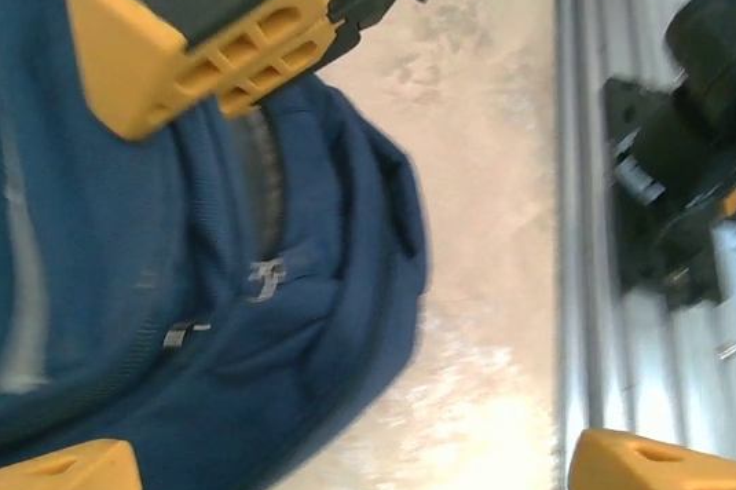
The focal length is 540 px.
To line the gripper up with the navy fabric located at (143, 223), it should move 5.4cm to the left and 1.9cm up.
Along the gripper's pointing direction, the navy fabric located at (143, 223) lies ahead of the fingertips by 6.1cm.
